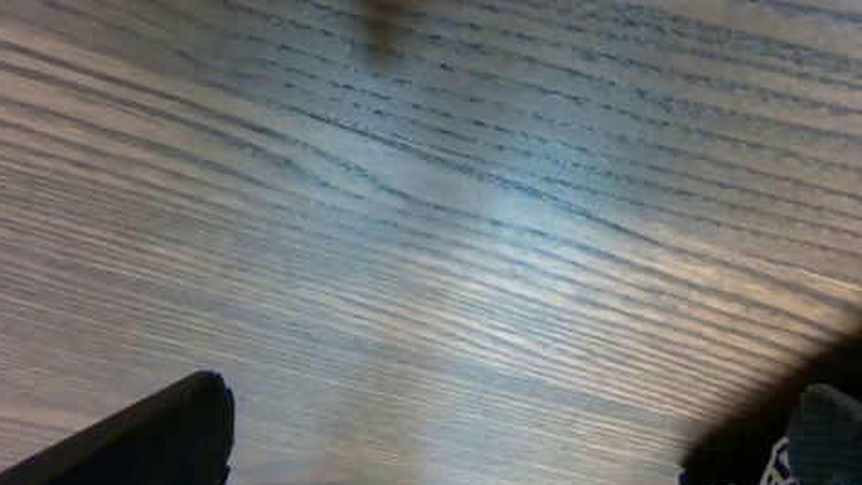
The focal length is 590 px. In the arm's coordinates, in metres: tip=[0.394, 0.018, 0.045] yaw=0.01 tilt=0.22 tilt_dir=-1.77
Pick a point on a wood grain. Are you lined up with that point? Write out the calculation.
Wood grain: pixel (467, 149)
Spot straight below the gripper: (523, 199)
Error right in the image ≈ -0.012 m
Error up in the image ≈ 0.013 m
Image right, in the arm's axes = (cos(yaw), sin(yaw)) = (cos(0.01), sin(0.01)) = (1.000, 0.010)
Image up, in the arm's axes = (-sin(yaw), cos(yaw)) = (-0.010, 1.000)
Move = error right × image right + error up × image up = -0.012 × (1.000, 0.010) + 0.013 × (-0.010, 1.000) = (-0.012, 0.013) m
New position = tip + move = (0.394, 0.018) + (-0.012, 0.013) = (0.382, 0.031) m
Length of the move = √((-0.012)² + 0.013²) = 0.018 m
Lined up (within 0.02 m)? 0.018 < 0.02, so yes
